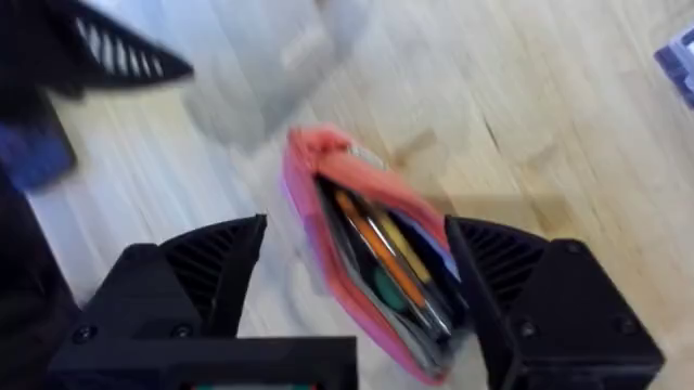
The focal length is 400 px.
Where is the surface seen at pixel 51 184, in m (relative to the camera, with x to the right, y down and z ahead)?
(-0.316, -0.005, 0.418)

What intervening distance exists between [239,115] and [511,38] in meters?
0.26

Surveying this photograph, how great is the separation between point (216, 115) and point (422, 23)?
216 millimetres

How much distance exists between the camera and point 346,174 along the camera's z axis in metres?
0.28

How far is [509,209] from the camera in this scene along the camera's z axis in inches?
14.11

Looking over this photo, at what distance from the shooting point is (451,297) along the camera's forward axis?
33.3 cm

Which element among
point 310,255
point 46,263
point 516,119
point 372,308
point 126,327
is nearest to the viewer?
point 126,327

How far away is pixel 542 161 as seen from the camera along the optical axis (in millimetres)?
354

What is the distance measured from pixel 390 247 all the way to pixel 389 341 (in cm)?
7.9

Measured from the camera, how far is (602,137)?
1.139 ft

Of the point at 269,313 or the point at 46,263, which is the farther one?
the point at 46,263

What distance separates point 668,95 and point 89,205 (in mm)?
558

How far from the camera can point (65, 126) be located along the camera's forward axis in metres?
0.41

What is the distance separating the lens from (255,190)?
38.9cm

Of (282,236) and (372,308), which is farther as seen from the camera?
(282,236)

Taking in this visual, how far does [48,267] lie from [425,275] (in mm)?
397

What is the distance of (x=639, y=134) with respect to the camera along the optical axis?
344 millimetres

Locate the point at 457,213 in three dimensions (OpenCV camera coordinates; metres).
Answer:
(0.096, 0.023, 0.364)

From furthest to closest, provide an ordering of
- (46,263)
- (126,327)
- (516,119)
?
(46,263), (516,119), (126,327)

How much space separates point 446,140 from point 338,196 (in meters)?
0.12

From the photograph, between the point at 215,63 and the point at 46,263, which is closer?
the point at 215,63

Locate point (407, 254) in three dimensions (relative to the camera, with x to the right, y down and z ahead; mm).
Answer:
(46, 54, 332)

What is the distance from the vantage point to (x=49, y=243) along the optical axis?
419 millimetres
